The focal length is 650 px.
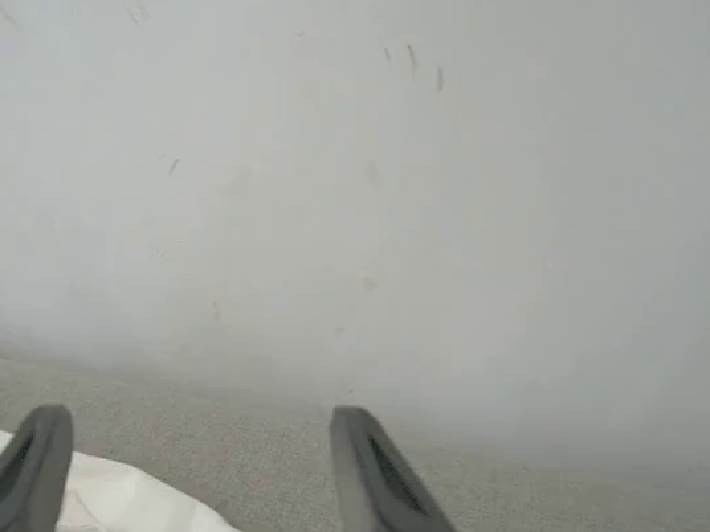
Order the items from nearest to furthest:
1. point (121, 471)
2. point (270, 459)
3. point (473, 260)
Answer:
point (121, 471)
point (270, 459)
point (473, 260)

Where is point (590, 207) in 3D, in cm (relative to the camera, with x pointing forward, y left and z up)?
(43.8, -13.7, 3.3)

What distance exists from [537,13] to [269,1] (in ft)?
0.479

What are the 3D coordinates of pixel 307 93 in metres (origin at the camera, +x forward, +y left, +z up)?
(0.426, 0.031, 0.108)

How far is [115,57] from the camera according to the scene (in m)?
0.431

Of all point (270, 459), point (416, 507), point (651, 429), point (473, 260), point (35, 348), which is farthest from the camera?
point (35, 348)

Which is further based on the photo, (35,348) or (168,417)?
(35,348)

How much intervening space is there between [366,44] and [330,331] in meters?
0.218

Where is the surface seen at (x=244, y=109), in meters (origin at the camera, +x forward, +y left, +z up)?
(0.438, 0.073, 0.103)

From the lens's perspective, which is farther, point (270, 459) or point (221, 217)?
point (221, 217)

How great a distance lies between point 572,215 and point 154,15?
0.945ft

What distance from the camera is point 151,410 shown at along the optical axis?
1.340 feet

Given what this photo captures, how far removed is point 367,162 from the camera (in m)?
0.445

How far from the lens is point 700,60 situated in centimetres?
38.8

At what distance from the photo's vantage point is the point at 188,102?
0.440 meters

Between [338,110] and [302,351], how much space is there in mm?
204

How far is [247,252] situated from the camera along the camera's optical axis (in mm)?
497

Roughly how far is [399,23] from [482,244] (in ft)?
0.495

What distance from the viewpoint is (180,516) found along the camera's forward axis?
0.313m

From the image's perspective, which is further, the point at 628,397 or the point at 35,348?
the point at 35,348

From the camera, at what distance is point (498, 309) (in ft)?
1.605

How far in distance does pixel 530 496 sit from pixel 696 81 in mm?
238

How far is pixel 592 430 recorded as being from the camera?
534mm
